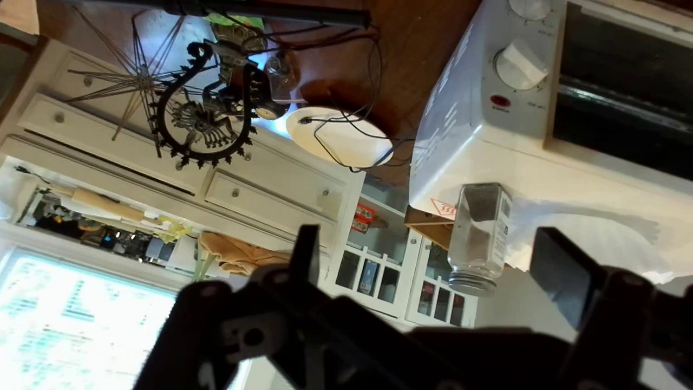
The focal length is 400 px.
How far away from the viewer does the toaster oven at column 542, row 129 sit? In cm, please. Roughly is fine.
About 32 centimeters
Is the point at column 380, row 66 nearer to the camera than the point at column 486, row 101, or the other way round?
The point at column 486, row 101
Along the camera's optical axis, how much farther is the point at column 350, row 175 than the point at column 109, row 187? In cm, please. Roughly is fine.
About 55 centimeters
